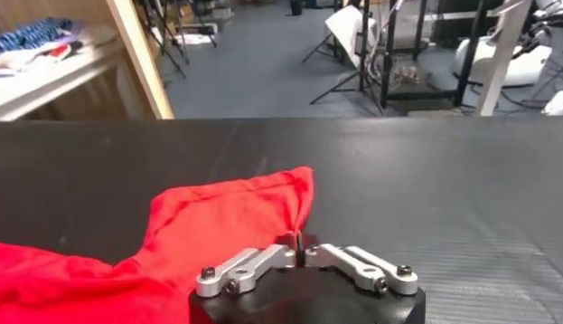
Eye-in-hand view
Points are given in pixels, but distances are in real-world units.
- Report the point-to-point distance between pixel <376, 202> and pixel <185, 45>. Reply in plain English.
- Straight line: 4.28 m.
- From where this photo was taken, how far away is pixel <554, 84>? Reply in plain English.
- The depth is 2.07 m.
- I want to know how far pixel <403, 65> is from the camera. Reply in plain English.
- Its depth is about 2.62 m.
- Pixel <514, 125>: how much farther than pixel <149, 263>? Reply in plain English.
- Depth difference is 0.08 m.
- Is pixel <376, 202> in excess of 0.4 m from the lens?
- No.
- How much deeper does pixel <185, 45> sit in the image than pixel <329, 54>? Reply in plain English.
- Pixel <185, 45> sits 0.80 m further back.
